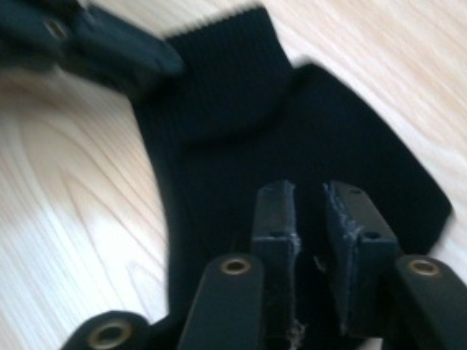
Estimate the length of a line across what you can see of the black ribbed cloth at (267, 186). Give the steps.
Actual size ≈ 11.2 cm
Endpoints: (169, 293), (353, 95)
Apparent size = √((353 - 169)² + (293 - 95)²) = 270 px
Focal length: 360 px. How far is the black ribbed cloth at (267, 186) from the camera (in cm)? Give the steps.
Depth = focal length × actual size / apparent size = 360 × 11.2 / 270 = 14.9 cm
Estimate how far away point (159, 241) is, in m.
0.14
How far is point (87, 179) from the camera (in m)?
0.15
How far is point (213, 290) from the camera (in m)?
0.06
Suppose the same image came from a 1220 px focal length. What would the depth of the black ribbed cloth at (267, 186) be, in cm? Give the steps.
Depth = focal length × actual size / apparent size = 1220 × 11.2 / 270 = 50.6 cm
